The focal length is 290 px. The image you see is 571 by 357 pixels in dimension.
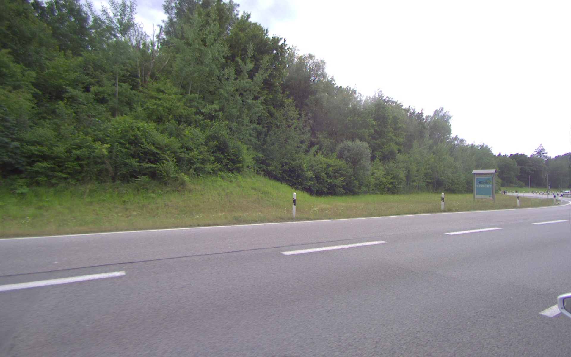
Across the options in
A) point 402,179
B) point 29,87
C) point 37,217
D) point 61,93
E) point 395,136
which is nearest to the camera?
point 37,217

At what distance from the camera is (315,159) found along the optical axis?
30.3 m

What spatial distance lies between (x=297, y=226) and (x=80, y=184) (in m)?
9.67

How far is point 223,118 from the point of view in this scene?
19231 millimetres

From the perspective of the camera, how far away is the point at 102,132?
1432 cm

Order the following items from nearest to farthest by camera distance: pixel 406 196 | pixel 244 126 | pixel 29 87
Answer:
pixel 29 87 → pixel 244 126 → pixel 406 196

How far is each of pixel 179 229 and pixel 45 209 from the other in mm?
6121

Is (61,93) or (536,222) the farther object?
(61,93)

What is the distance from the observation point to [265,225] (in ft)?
30.6

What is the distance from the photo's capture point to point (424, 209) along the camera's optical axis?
1520 centimetres

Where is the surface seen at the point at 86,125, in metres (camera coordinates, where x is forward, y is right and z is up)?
(13.71, -9.44, 2.46)

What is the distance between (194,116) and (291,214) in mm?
10517

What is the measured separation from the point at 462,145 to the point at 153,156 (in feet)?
212

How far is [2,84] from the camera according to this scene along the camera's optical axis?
41.8 ft

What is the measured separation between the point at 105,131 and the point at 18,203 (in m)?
4.93

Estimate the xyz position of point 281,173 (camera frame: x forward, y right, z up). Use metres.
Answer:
(26.88, -0.56, 0.60)

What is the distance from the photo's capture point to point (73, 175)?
41.5 ft

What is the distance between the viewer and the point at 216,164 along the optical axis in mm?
17699

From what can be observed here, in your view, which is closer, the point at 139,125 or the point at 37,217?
the point at 37,217

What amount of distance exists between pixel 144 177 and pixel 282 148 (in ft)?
46.2

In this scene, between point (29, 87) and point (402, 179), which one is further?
point (402, 179)

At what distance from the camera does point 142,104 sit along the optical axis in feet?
53.3

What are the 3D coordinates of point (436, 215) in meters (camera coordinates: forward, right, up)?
(12.75, 6.47, -1.47)
